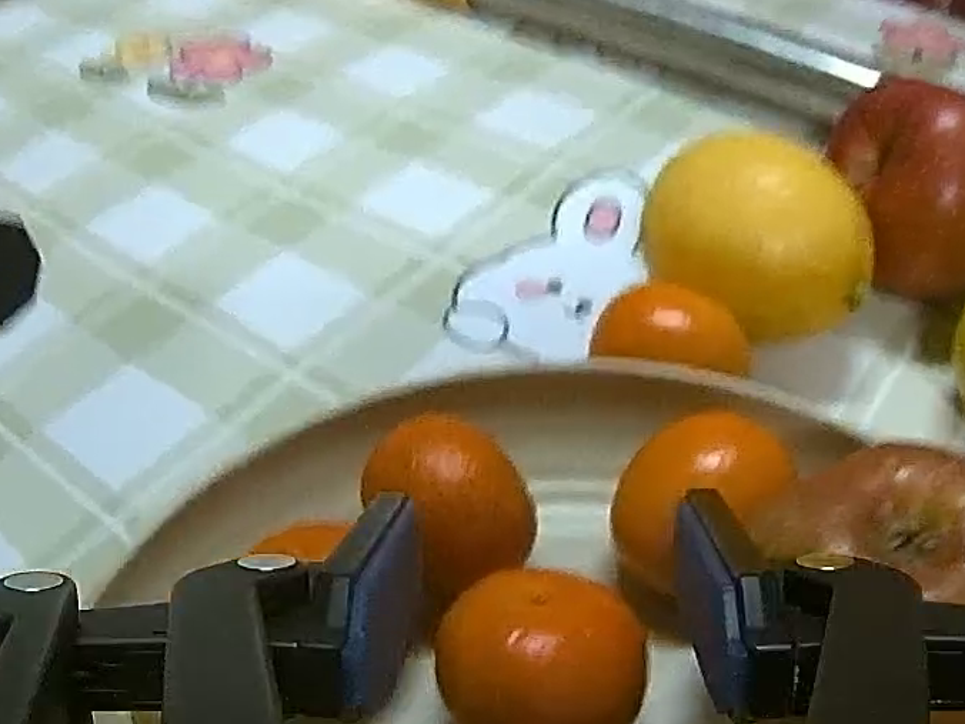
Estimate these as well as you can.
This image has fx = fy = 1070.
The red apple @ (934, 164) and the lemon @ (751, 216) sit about 6 centimetres from each other.
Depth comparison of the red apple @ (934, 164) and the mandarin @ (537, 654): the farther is the red apple.
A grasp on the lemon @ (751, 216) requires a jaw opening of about 6 centimetres.
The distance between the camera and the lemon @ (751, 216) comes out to 26 centimetres.
